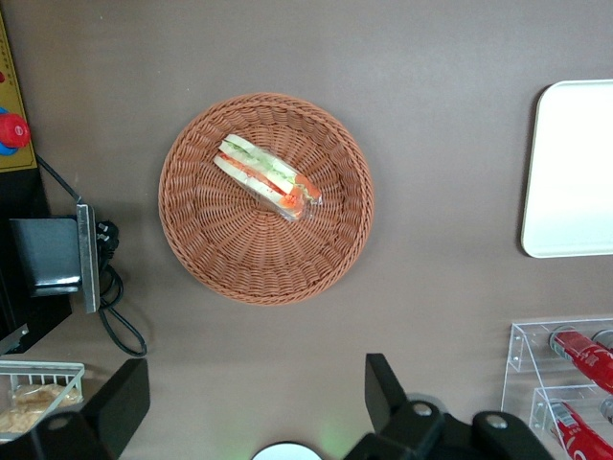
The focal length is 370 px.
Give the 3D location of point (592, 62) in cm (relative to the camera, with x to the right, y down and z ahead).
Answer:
(40.3, -24.5, 52.7)

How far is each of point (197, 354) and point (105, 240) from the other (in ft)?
0.789

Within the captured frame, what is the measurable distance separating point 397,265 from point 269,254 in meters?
0.205

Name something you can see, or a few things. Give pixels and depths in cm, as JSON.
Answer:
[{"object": "round reddish-brown woven wicker basket", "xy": [266, 198], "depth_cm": 45.6}, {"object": "flat cream-coloured rectangular tray", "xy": [570, 170], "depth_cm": 56.4}]

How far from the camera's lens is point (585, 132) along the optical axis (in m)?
0.550

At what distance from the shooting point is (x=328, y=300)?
0.610 m

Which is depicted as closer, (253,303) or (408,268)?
(253,303)

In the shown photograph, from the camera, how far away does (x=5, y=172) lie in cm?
47.1

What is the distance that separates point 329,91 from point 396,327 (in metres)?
0.392

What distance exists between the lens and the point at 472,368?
65.6 cm

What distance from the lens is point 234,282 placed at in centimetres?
55.0

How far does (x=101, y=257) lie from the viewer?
1.775 ft

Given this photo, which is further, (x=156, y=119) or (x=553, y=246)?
(x=553, y=246)

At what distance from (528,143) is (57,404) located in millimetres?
846

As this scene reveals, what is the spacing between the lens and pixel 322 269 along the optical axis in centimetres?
55.0

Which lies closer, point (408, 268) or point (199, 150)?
point (199, 150)

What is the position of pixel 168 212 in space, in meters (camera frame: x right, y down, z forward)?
(-0.192, -0.031, 0.505)

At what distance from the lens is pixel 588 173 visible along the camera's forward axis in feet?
1.859
